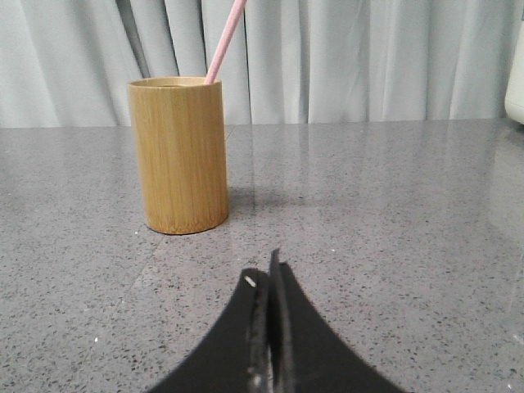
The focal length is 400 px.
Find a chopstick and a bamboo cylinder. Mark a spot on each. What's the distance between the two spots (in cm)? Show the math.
Chopstick: pixel (224, 39), depth: about 32.1 cm
Bamboo cylinder: pixel (180, 154), depth: about 33.7 cm
Offset in the image plane: about 9.7 cm
Depth offset = 33.7 - 32.1 = 1.6 cm
Distance = sqrt(offset in the image plane^2 + depth offset^2) = sqrt(9.7^2 + 1.6^2) = 9.8 cm
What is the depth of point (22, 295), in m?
0.290
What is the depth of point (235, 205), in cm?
42.0
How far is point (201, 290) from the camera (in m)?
0.286
